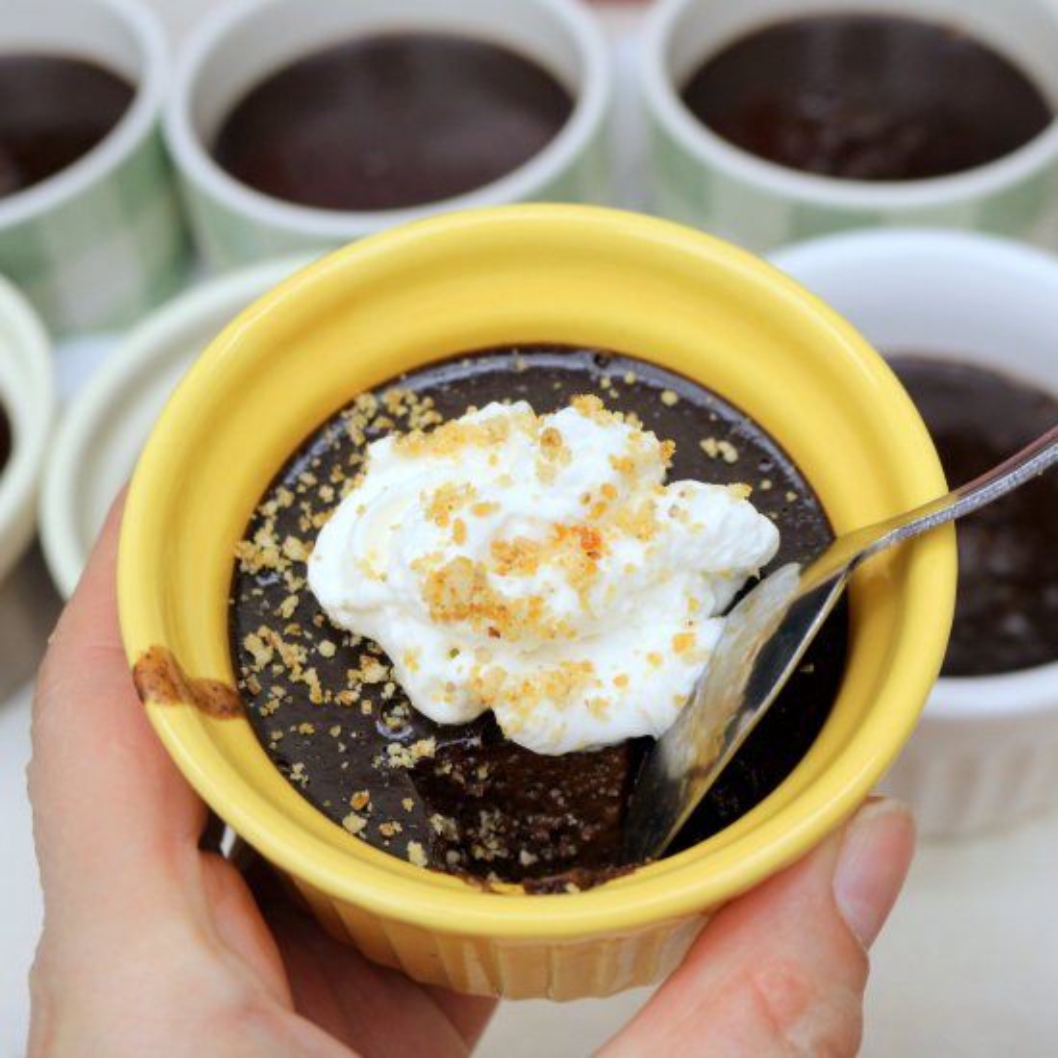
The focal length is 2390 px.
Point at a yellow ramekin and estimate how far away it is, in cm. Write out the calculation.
Position in the image: (483, 310)
Edge pixels: (206, 795), (841, 322)
Apparent size = sqrt((841 - 206)^2 + (795 - 322)^2) = 792 px
Physical size: about 9.2 cm
Depth = focal length * physical size / apparent size = 2390 * 9.2 / 792 = 27.8 cm
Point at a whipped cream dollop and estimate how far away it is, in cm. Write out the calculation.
Position in the image: (539, 570)
Edge pixels: (316, 547), (731, 593)
Apparent size = sqrt((731 - 316)^2 + (593 - 547)^2) = 418 px
Physical size: about 4.7 cm
Depth = focal length * physical size / apparent size = 2390 * 4.7 / 418 = 26.9 cm
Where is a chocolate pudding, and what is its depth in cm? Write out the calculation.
Position in the image: (474, 762)
Edge pixels: (277, 762), (791, 468)
Apparent size = sqrt((791 - 277)^2 + (762 - 468)^2) = 592 px
Physical size: about 6.8 cm
Depth = focal length * physical size / apparent size = 2390 * 6.8 / 592 = 27.5 cm
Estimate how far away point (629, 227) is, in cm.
28.6
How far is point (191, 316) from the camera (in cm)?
40.5
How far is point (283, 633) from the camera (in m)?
0.28
